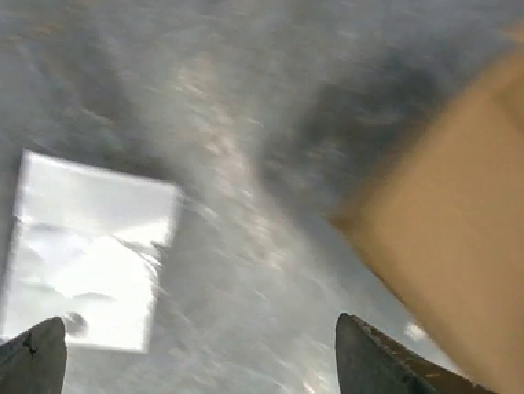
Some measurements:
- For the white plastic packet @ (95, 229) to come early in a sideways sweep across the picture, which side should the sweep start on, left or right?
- Left
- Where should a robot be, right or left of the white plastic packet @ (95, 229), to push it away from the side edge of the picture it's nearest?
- Left
